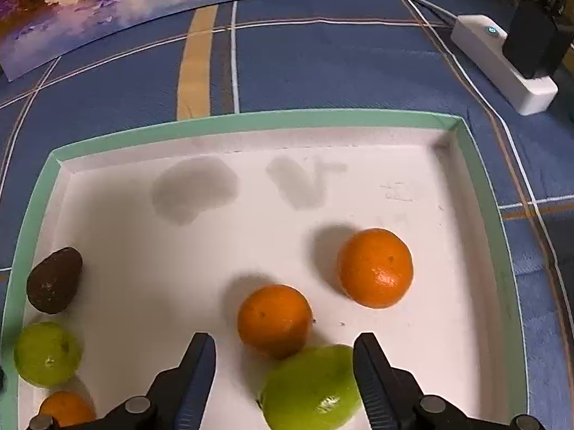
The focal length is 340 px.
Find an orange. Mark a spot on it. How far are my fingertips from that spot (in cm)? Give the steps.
Where the fingertips would meet: at (284, 346), depth: about 12.9 cm
Orange: at (376, 267), depth: about 14.7 cm
Forward = object depth - fingertip depth = 14.7 - 12.9 = 1.8 cm
Right of the fingertips: about 4.1 cm
Down from the fingertips: about -3.1 cm
Straight-line distance = sqrt(forward^2 + right^2 + down^2) = sqrt(1.8^2 + 4.1^2 + (-3.1)^2) = 5.4 cm
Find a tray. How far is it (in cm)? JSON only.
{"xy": [184, 216], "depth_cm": 19.8}
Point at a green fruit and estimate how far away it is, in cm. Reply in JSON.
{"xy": [311, 394], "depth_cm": 12.5}
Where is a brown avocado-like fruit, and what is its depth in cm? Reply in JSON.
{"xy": [53, 283], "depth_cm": 16.3}
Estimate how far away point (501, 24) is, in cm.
27.0
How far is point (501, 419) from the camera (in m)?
0.14
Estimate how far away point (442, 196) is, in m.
0.19
